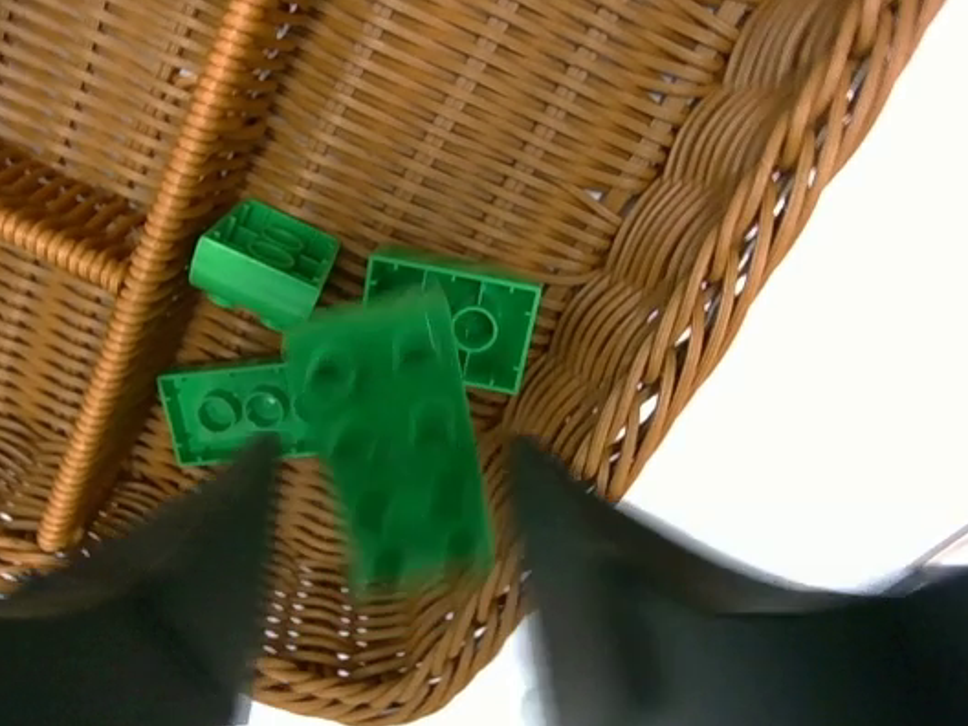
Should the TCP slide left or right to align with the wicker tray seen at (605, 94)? Right, no doubt.
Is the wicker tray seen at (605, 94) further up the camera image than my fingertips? Yes.
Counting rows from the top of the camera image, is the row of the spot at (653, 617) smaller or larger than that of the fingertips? The row number is larger for the spot at (653, 617).
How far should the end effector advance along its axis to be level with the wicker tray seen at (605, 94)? 102mm more.
